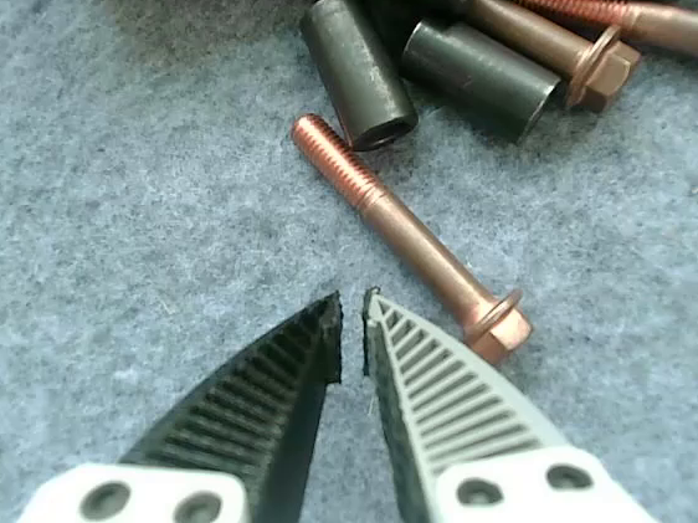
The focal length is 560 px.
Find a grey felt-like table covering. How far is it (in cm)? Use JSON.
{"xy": [127, 201], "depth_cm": 15.2}
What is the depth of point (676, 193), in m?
0.129
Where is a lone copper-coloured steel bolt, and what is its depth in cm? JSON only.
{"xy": [405, 224], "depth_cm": 12.9}
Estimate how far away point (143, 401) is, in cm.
14.5
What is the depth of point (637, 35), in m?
0.130
